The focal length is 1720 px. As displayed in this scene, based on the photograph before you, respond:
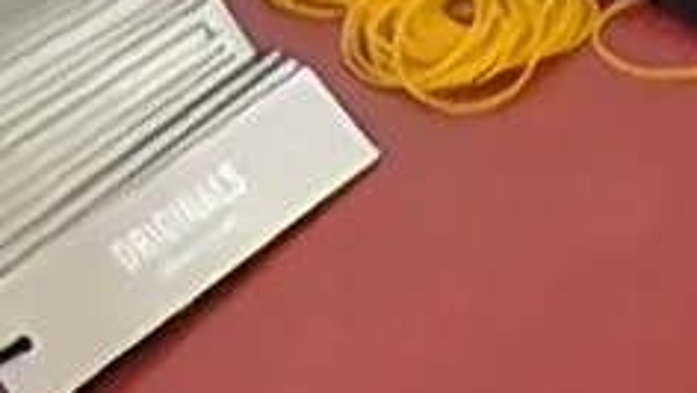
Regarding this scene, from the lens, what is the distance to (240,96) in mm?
467

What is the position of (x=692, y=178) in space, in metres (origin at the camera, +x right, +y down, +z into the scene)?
(0.089, -0.005, 0.445)

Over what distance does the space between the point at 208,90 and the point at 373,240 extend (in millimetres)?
67

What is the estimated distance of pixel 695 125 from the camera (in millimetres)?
462

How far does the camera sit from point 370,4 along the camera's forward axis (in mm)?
515

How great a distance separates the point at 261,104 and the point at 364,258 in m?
0.05

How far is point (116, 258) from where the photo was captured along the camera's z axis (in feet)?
1.40

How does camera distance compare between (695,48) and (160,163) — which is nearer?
(160,163)

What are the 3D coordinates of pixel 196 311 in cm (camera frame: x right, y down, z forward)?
(-3.9, 2.9, 43.5)

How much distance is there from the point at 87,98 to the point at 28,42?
0.03 metres

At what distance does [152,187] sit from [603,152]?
0.12m

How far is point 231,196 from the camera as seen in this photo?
447 millimetres

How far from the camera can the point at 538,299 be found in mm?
430

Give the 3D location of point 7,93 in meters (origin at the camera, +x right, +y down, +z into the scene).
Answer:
(-0.095, -0.029, 0.482)

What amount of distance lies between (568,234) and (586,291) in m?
0.02

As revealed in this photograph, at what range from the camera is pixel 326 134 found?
18.41 inches

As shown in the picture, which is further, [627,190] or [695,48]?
[695,48]

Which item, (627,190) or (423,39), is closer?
(627,190)

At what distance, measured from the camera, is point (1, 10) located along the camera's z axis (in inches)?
20.35

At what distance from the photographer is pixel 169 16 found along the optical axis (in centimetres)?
50.1

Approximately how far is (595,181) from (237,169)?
0.09 meters
